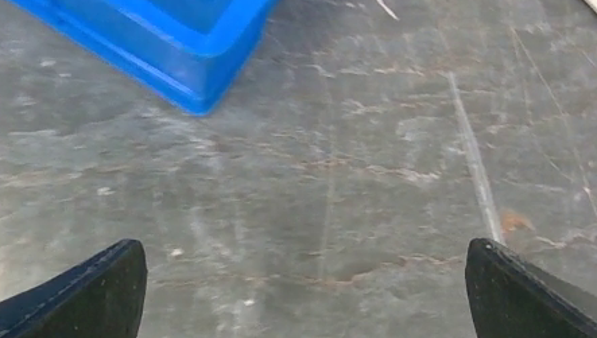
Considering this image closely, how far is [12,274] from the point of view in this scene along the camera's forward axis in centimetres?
26.8

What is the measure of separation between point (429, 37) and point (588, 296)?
0.260m

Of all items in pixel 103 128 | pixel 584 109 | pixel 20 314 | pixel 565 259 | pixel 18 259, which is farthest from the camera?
pixel 584 109

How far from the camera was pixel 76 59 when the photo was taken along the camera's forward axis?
297mm

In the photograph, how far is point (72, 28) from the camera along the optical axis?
0.288 metres

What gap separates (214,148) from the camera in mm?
300

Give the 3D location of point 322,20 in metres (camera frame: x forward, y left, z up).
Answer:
(0.329, -0.014, 0.083)

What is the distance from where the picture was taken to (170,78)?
28.0cm

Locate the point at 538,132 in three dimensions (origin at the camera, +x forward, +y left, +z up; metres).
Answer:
(0.338, -0.141, 0.021)

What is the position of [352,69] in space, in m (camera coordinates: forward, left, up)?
(0.325, -0.030, 0.055)

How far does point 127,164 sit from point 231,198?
54mm

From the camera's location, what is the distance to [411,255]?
30.6 cm

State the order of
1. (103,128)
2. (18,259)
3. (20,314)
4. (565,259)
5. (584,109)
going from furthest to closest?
(584,109) → (565,259) → (103,128) → (18,259) → (20,314)

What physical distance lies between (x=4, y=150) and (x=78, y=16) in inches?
2.88

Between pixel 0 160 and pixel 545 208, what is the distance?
0.287 meters

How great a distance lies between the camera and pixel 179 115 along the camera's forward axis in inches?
11.83

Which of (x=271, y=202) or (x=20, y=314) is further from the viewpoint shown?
(x=271, y=202)

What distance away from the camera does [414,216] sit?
31.1 centimetres

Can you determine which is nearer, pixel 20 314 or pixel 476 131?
pixel 20 314

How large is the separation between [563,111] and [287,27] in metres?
0.172

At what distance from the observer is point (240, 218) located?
294mm

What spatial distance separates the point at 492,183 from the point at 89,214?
0.703ft

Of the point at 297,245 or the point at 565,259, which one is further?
the point at 565,259
